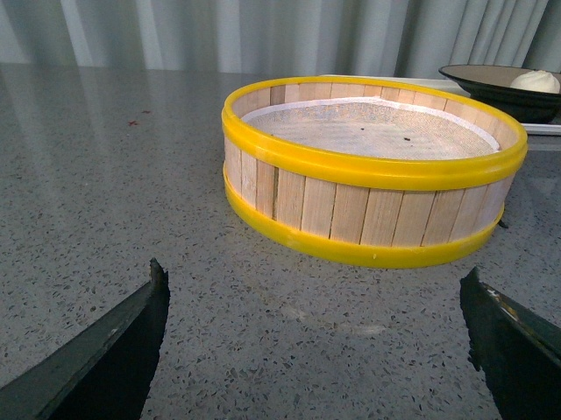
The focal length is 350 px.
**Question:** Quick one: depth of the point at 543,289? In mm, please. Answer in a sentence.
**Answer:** The camera's distance to the point at 543,289 comes out to 198 mm.

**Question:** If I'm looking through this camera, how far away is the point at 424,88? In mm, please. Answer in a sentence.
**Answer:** The point at 424,88 appears at a camera distance of 338 mm.

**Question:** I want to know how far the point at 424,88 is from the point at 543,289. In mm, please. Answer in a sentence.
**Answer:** The Euclidean distance from the point at 424,88 to the point at 543,289 measures 217 mm.

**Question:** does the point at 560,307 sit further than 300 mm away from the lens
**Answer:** No.

